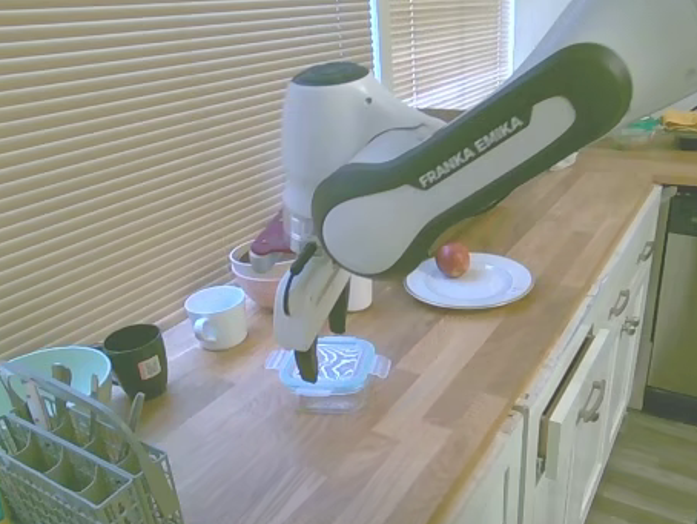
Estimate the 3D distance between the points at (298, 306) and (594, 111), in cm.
32.1
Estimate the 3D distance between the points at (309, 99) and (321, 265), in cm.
16.2
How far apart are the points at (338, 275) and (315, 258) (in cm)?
5.2
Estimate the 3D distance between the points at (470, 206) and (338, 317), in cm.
36.7
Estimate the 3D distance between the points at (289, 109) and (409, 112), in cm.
10.5
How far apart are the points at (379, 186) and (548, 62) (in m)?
0.139
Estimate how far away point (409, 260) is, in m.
0.465
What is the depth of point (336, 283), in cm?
65.3
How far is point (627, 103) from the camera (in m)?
0.377
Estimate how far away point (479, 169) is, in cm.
41.2
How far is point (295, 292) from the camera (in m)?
0.573
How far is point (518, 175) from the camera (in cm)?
40.7
